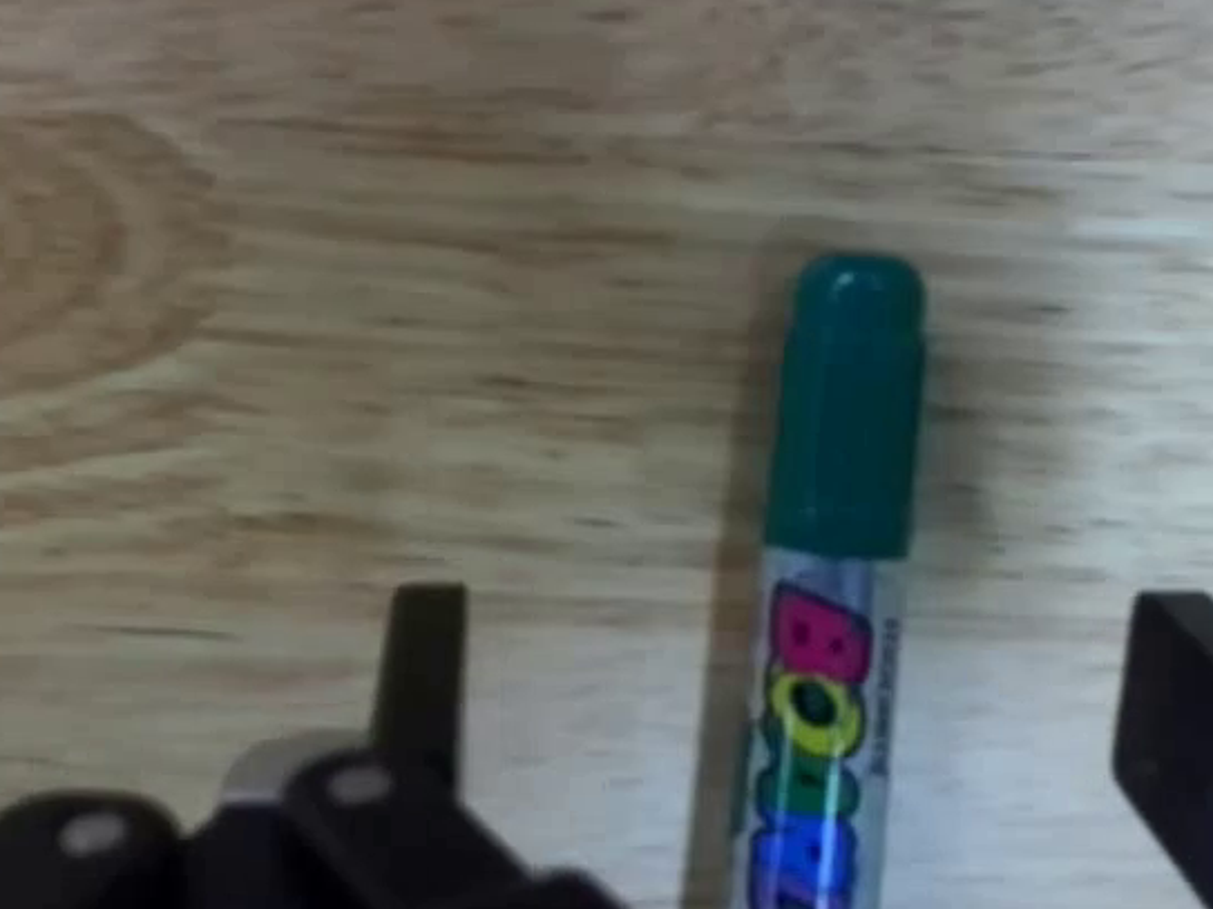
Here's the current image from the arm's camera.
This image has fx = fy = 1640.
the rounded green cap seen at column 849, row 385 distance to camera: 18 cm
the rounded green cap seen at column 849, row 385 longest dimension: 3 cm
